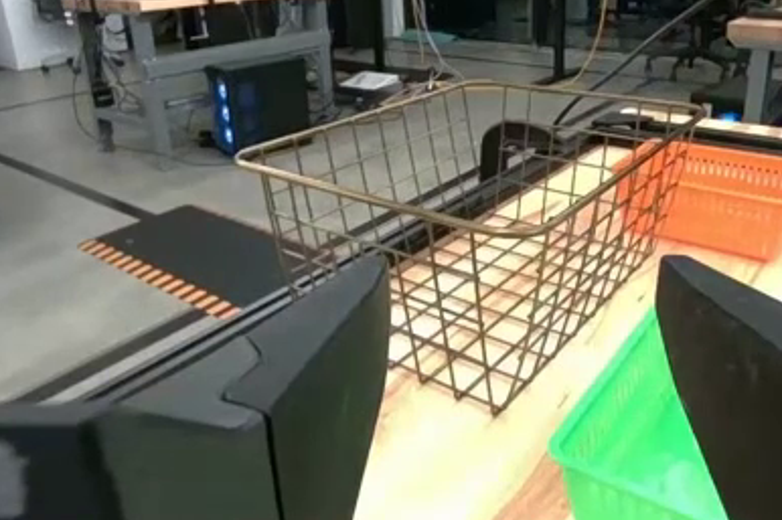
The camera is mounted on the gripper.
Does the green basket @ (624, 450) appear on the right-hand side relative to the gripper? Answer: Yes
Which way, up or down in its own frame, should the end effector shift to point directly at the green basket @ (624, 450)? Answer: down
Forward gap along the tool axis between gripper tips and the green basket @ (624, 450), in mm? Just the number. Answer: 153
